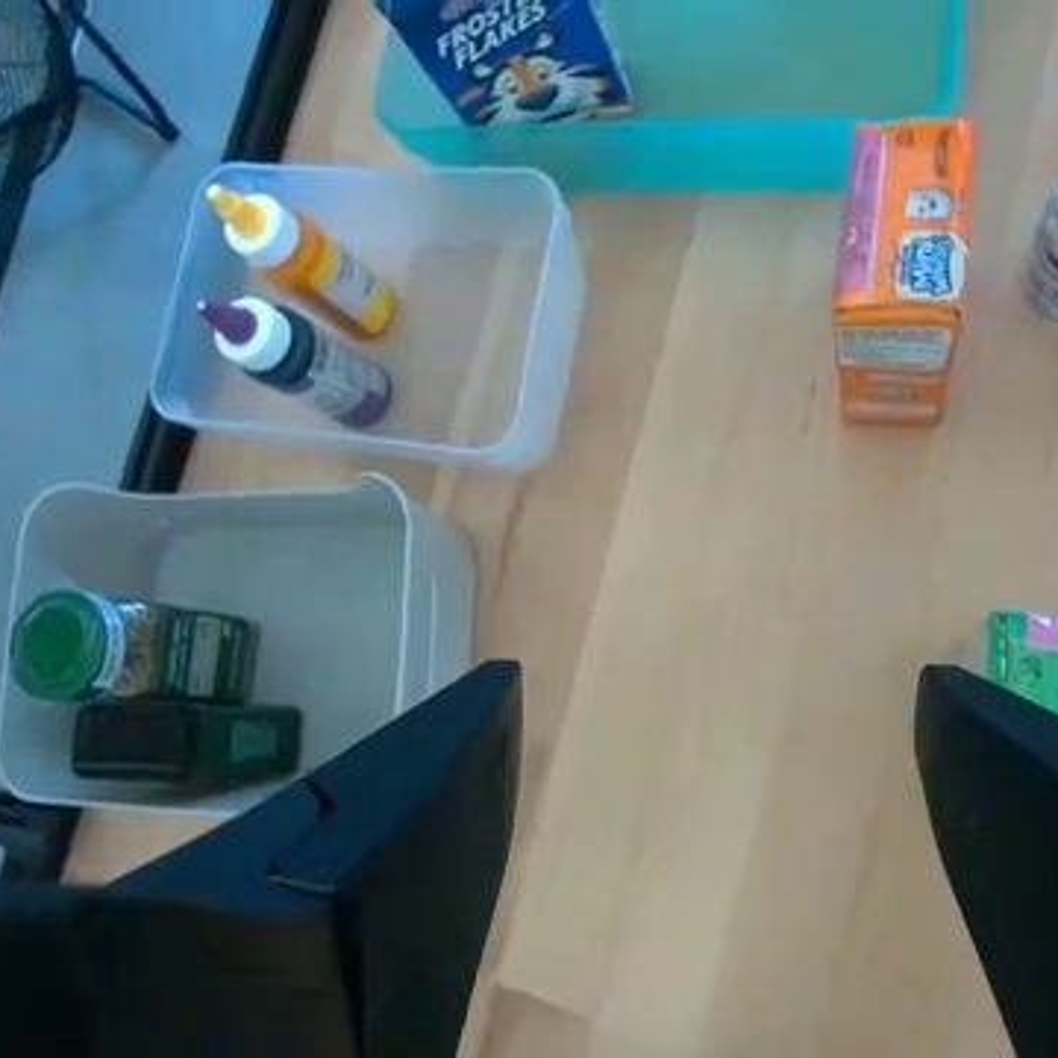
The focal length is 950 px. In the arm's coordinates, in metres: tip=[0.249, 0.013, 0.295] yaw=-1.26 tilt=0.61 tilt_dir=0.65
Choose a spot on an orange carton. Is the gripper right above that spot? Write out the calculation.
Orange carton: pixel (909, 166)
Going straight down, the gripper lands at: (819, 737)
Error right in the picture ≈ 0.041 m
Error up in the picture ≈ 0.177 m
Picture right, in the arm's axes = (cos(yaw), sin(yaw)) = (cos(-1.26), sin(-1.26)) = (0.306, -0.952)
Picture up, in the arm's axes = (-sin(yaw), cos(yaw)) = (0.952, 0.306)
Move = error right × picture right + error up × picture up = 0.041 × (0.306, -0.952) + 0.177 × (0.952, 0.306) = (0.181, 0.015) m
New position = tip + move = (0.249, 0.013) + (0.181, 0.015) = (0.430, 0.028) m
Length of the move = √(0.181² + 0.015²) = 0.182 m
Lined up (within 0.02 m)? 0.182 ≥ 0.02, so no
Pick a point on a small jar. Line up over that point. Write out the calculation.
Small jar: pixel (101, 645)
Going straight down, the gripper lands at: (819, 737)
Error right in the picture ≈ -0.272 m
Error up in the picture ≈ 0.036 m
Picture right, in the arm's axes = (cos(yaw), sin(yaw)) = (cos(-1.26), sin(-1.26)) = (0.306, -0.952)
Picture up, in the arm's axes = (-sin(yaw), cos(yaw)) = (0.952, 0.306)
Move = error right × picture right + error up × picture up = -0.272 × (0.306, -0.952) + 0.036 × (0.952, 0.306) = (-0.049, 0.270) m
New position = tip + move = (0.249, 0.013) + (-0.049, 0.270) = (0.200, 0.283) m
Length of the move = √((-0.049)² + 0.270²) = 0.274 m
Lined up already (within 0.02 m)? 0.274 ≥ 0.02, so no
